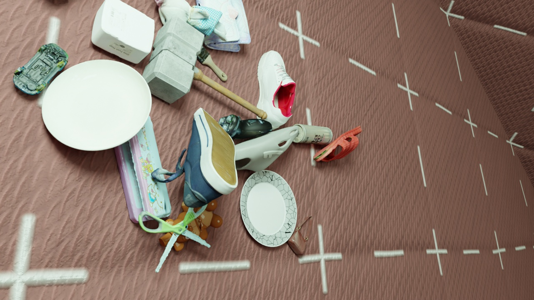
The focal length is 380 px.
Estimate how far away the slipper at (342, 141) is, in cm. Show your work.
Edge pixels: (315, 161), (361, 128)
Actual size across the line of sight ≈ 17.2 cm
Size in pixels = √((361 − 315)² + (161 − 128)²) = 57 px
Depth = focal length × actual size ÷ size in pixels = 380 × 17.2 ÷ 57 = 114.7 cm
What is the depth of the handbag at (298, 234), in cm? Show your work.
Edge pixels: (310, 216), (297, 256)
Actual size across the line of sight ≈ 11.0 cm
Size in pixels = √((310 − 297)² + (256 − 216)²) = 42 px
Depth = focal length × actual size ÷ size in pixels = 380 × 11.0 ÷ 42 = 99.5 cm
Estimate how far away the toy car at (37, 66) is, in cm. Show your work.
Edge pixels: (19, 89), (61, 48)
Actual size across the line of sight ≈ 10.2 cm
Size in pixels = √((61 − 19)² + (89 − 48)²) = 59 px
Depth = focal length × actual size ÷ size in pixels = 380 × 10.2 ÷ 59 = 65.7 cm
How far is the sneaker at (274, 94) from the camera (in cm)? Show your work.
Edge pixels: (274, 50), (274, 129)
Actual size across the line of sight ≈ 21.4 cm
Size in pixels = 129 − 50 = 79 px
Depth = focal length × actual size ÷ size in pixels = 380 × 21.4 ÷ 79 = 102.9 cm
